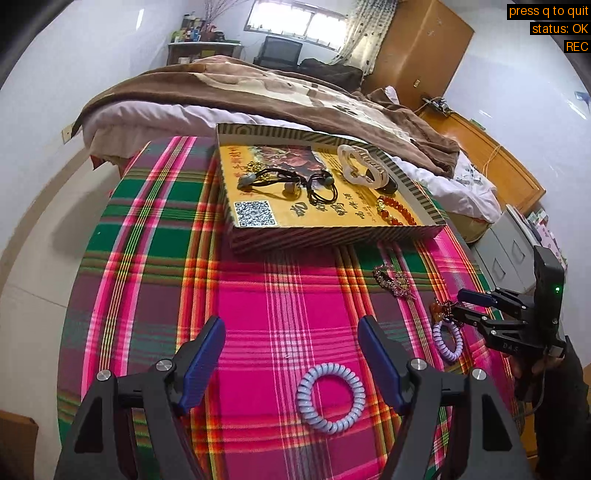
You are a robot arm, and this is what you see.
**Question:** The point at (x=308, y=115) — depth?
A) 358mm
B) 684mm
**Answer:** B

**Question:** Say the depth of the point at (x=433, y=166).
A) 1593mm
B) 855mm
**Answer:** B

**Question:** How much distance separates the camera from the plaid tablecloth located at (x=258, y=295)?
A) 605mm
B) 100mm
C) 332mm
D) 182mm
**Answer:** D

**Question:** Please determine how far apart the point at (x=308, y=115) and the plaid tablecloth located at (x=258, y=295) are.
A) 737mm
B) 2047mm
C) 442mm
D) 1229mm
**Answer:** A

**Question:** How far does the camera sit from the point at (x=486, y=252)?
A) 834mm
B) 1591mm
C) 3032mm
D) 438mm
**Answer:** A

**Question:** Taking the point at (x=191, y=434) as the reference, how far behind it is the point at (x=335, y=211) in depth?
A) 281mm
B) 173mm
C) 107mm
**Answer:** B

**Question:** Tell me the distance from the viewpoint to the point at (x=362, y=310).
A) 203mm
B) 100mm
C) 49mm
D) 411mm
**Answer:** A

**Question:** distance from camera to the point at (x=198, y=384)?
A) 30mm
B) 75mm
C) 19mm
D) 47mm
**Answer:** B

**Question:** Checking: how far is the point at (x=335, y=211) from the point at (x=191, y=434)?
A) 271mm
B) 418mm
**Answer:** A

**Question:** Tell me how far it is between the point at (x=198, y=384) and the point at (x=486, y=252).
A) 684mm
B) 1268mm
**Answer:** B

